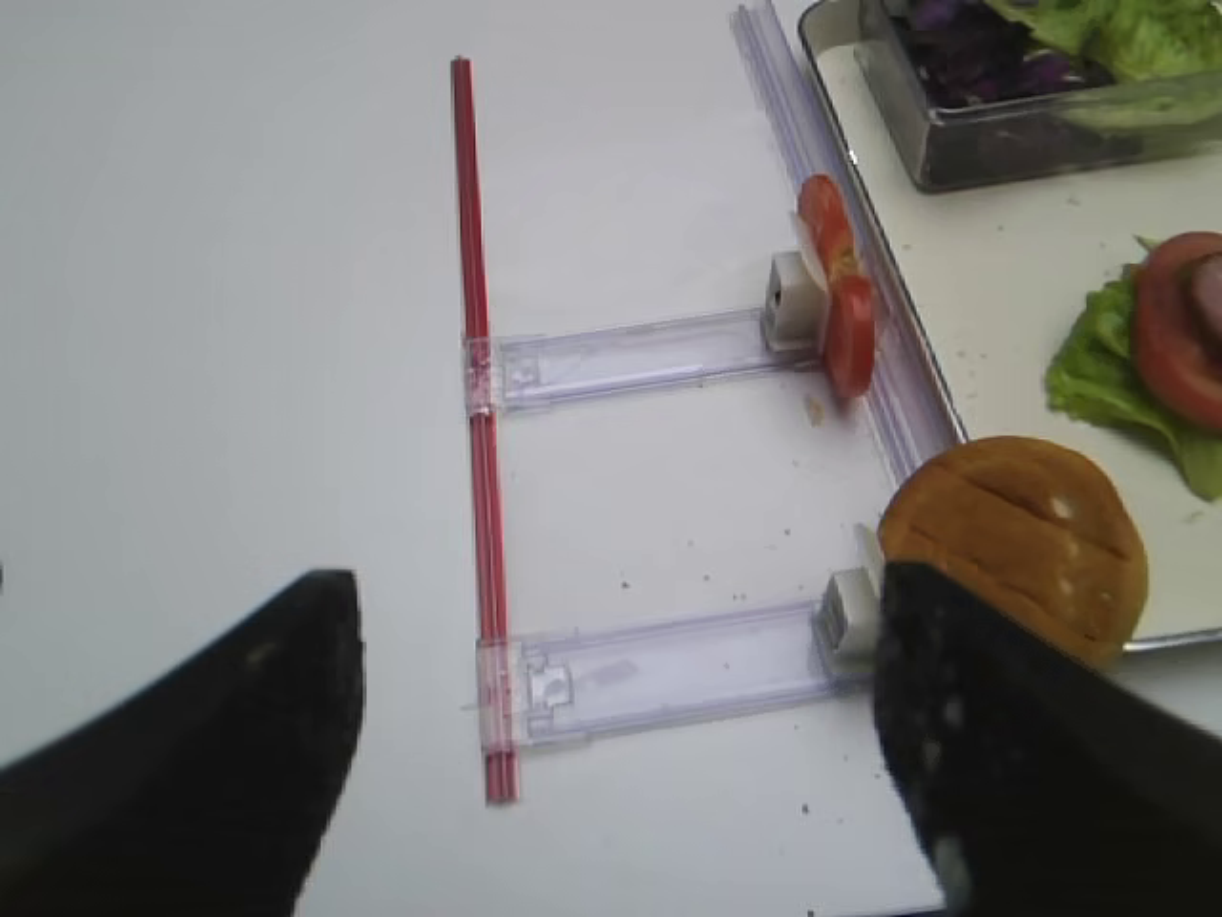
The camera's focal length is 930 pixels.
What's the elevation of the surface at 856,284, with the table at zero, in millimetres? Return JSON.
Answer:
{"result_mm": 58}
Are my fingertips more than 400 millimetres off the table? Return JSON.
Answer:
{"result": false}
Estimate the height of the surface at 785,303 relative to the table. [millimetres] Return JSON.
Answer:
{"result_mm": 35}
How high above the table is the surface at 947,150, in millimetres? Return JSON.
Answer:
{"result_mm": 27}
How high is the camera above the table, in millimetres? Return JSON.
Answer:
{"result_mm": 327}
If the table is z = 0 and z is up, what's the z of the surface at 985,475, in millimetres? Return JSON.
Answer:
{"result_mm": 51}
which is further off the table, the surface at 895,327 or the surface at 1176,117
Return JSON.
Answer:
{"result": "surface at 1176,117"}
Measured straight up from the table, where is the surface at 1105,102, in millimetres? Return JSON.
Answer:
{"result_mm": 38}
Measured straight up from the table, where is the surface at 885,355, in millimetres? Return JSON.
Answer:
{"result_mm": 0}
